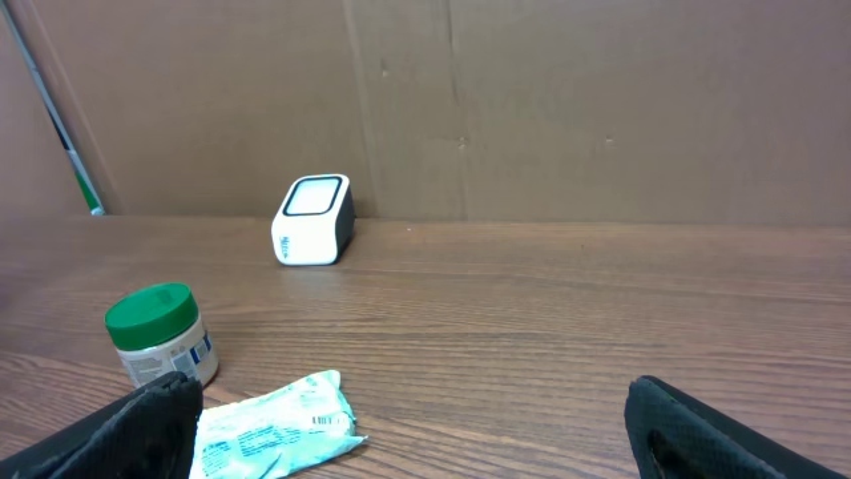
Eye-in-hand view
Input: How far would my fingertips travel in a straight line to get to the jar?
A. 64.0 cm B. 32.4 cm C. 45.5 cm D. 90.0 cm
Output: B
